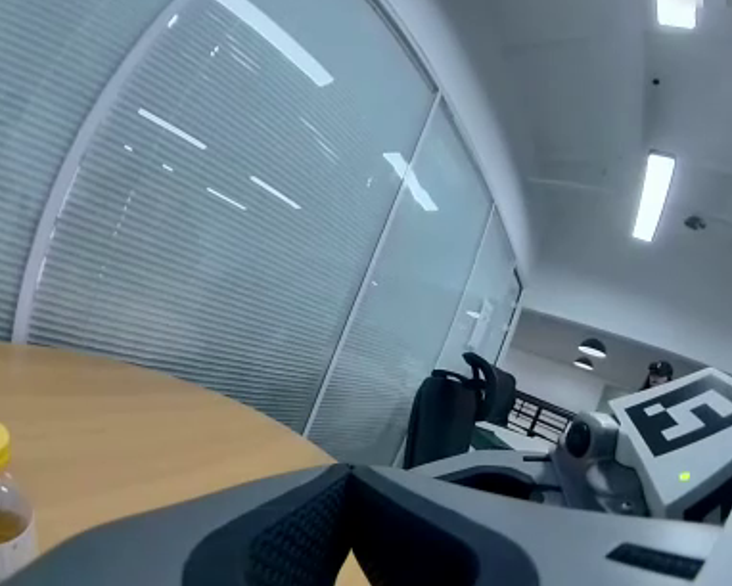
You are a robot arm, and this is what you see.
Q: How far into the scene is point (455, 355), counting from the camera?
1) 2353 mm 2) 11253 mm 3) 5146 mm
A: 1)
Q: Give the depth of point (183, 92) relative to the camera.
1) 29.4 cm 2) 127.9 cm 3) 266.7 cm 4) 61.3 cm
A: 4)
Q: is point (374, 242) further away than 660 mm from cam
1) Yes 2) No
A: 1)
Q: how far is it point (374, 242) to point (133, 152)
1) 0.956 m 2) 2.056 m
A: 1)
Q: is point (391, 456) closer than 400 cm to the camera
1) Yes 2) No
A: 1)
